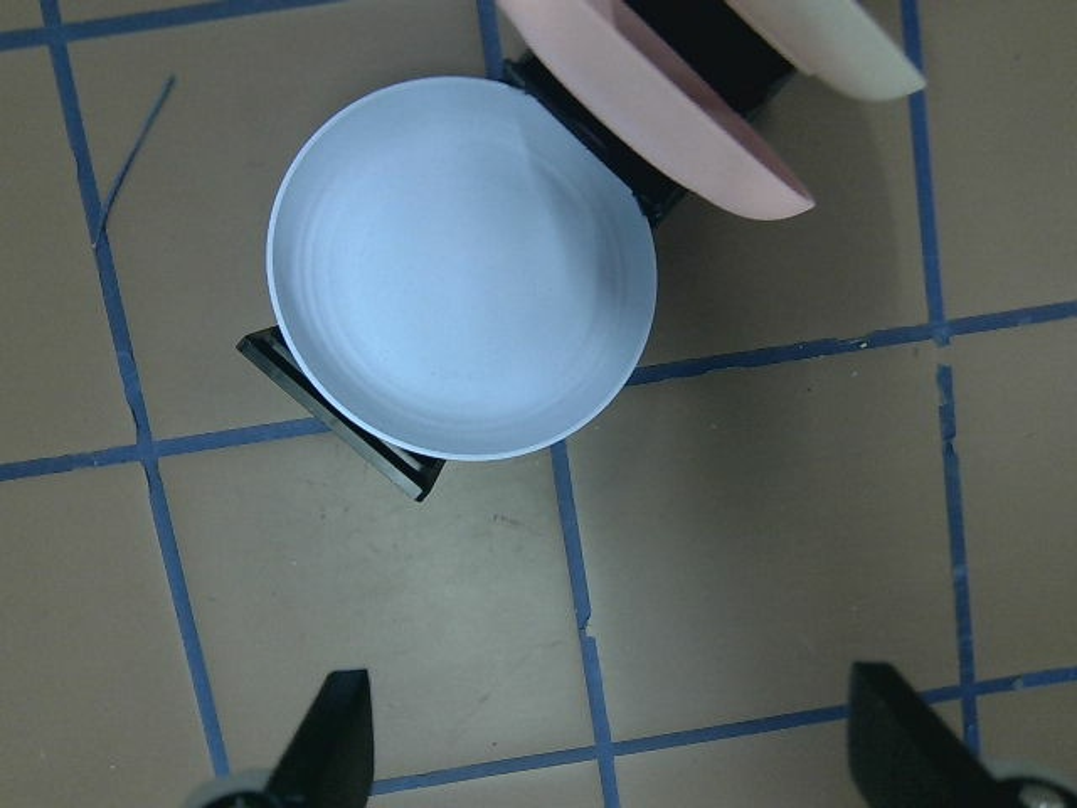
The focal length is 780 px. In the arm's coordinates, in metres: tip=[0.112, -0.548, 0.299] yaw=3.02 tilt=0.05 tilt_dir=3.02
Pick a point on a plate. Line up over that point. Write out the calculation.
Plate: pixel (463, 266)
Where the gripper would land: (540, 442)
Error right in the image ~ -0.042 m
Error up in the image ~ 0.105 m
Image right, in the arm's axes = (cos(yaw), sin(yaw)) = (cos(3.02), sin(3.02)) = (-0.993, 0.121)
Image up, in the arm's axes = (-sin(yaw), cos(yaw)) = (-0.121, -0.993)
Move = error right * image right + error up * image up = -0.042 * (-0.993, 0.121) + 0.105 * (-0.121, -0.993) = (0.029, -0.109) m
New position = tip + move = (0.112, -0.548) + (0.029, -0.109) = (0.141, -0.657) m
Distance to move = sqrt(0.029**2 + (-0.109)**2) = 0.113 m
Already lined up (within 0.02 m)? 0.113 >= 0.02, so no
